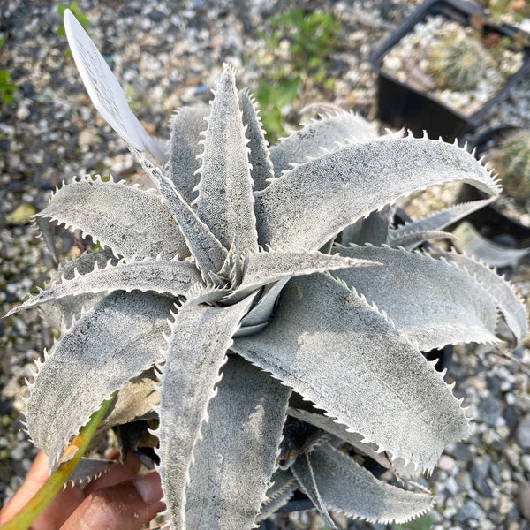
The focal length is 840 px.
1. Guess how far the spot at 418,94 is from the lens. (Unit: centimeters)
62.6cm
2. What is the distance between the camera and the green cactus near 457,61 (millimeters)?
630mm
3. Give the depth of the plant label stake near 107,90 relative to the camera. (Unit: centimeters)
36.6cm
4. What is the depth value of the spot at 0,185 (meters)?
0.615m
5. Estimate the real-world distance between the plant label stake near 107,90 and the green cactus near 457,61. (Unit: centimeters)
34.9cm
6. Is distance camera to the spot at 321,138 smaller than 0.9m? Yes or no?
Yes
